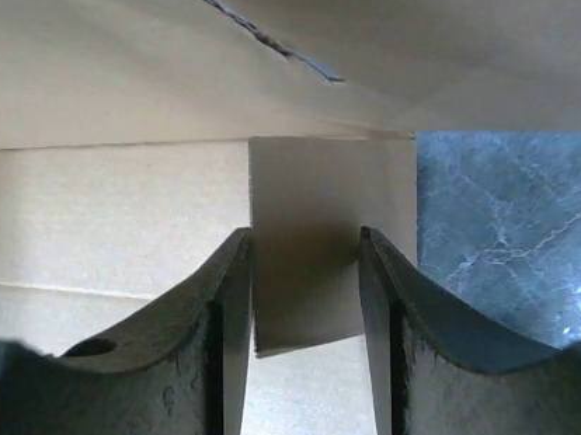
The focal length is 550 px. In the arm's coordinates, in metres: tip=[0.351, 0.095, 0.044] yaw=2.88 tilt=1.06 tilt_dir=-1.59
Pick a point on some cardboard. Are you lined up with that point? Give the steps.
Cardboard: pixel (317, 190)
Where the gripper would land if lowered vertically: (305, 243)
Error right in the image ~ 0.007 m
Error up in the image ~ 0.013 m
Image right, in the arm's axes = (cos(yaw), sin(yaw)) = (cos(2.88), sin(2.88)) = (-0.966, 0.259)
Image up, in the arm's axes = (-sin(yaw), cos(yaw)) = (-0.259, -0.966)
Move = error right * image right + error up * image up = 0.007 * (-0.966, 0.259) + 0.013 * (-0.259, -0.966) = (-0.010, -0.011) m
New position = tip + move = (0.351, 0.095) + (-0.010, -0.011) = (0.341, 0.084) m
Distance to move = sqrt((-0.010)**2 + (-0.011)**2) = 0.015 m
Lined up (within 0.02 m)? 0.015 < 0.02, so yes
